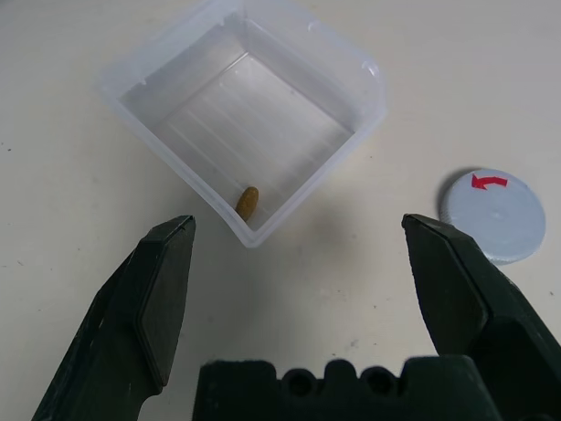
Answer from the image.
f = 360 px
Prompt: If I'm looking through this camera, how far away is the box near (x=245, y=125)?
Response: 0.209m

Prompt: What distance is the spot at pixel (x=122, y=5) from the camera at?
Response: 0.244m

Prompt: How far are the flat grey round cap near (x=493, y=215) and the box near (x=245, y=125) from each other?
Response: 0.142m

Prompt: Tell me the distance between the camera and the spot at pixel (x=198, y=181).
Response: 0.194m

